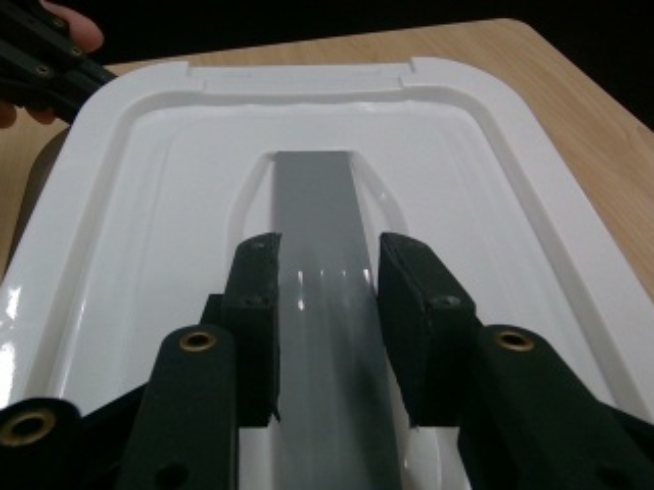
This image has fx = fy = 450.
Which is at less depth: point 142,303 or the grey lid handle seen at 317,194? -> Point 142,303.
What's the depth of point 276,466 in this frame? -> ~7.4 centimeters.
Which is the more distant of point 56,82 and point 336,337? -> Point 56,82.
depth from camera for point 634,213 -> ~34.1 centimeters.
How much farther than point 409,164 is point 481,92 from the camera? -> ~2.5 centimeters.
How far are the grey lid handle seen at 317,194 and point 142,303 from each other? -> ~5.2 centimeters.
